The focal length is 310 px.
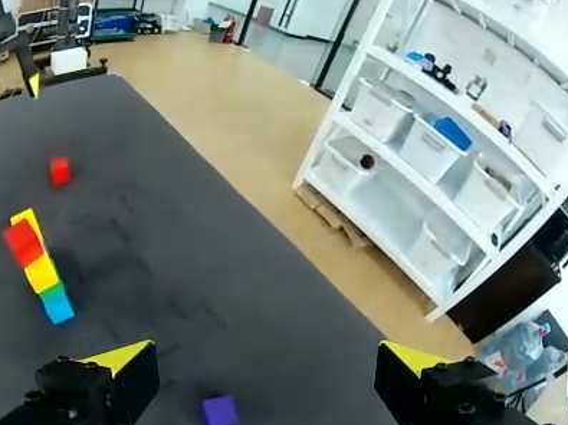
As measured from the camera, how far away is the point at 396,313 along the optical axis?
1.404m

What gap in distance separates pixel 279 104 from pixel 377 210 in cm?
146.5

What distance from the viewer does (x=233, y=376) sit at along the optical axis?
0.996ft

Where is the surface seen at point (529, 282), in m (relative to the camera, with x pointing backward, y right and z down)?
(-1.103, 1.213, 0.307)

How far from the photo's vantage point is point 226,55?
3.168 metres

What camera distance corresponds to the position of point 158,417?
0.788 ft

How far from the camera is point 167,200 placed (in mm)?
461

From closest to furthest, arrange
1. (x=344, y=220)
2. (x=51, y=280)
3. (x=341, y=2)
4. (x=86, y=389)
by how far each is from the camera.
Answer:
(x=86, y=389)
(x=51, y=280)
(x=344, y=220)
(x=341, y=2)

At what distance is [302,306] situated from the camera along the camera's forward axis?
1.333 ft

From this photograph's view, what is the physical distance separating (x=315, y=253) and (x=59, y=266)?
1.287 m

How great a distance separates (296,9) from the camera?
2.959 metres

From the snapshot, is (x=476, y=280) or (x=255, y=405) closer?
(x=255, y=405)

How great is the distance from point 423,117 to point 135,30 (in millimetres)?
3161

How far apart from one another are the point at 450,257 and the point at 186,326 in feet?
4.404

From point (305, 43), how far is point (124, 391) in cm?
371.3

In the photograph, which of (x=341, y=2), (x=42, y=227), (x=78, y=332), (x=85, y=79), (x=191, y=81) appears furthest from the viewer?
(x=341, y=2)

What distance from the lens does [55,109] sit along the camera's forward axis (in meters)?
0.528

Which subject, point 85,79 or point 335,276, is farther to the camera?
point 335,276

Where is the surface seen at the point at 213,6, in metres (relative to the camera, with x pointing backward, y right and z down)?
(-3.484, -0.957, -2.937)

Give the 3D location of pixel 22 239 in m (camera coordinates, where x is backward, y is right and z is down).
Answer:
(-0.202, -0.240, 0.018)

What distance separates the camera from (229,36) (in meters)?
3.416

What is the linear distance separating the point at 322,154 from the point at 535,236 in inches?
48.60

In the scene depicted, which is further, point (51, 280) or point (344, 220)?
point (344, 220)
